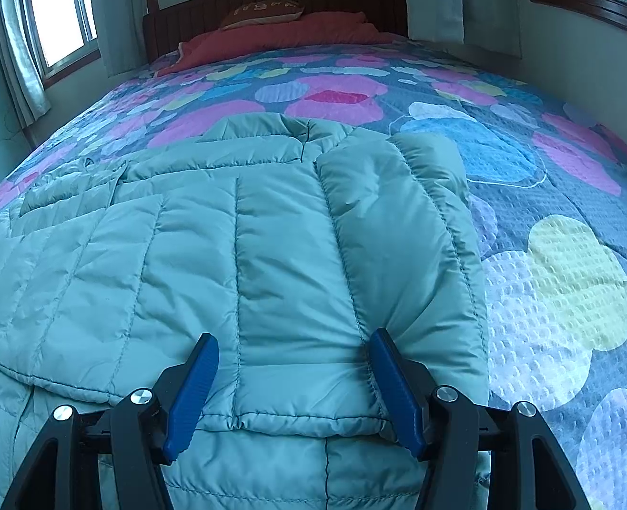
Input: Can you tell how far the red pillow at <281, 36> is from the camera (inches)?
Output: approximately 36.4 in
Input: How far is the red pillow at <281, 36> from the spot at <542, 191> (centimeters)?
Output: approximately 114.4 cm
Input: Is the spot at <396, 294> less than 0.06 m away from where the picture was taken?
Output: no
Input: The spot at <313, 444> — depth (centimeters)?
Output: approximately 8.0 cm
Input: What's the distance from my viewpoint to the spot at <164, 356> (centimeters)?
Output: approximately 10.4 cm
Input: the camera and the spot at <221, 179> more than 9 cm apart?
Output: yes
